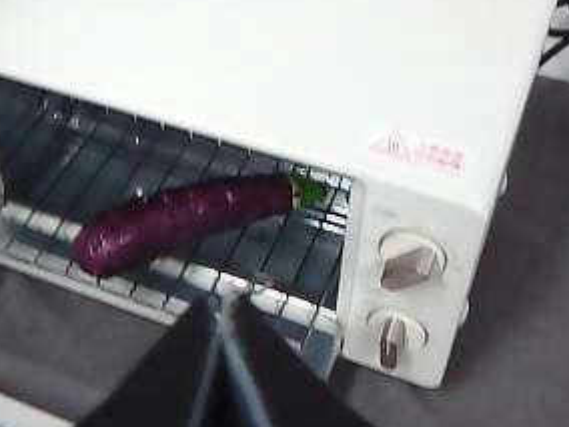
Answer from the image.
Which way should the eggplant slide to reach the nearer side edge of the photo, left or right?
left
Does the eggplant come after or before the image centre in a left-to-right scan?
before
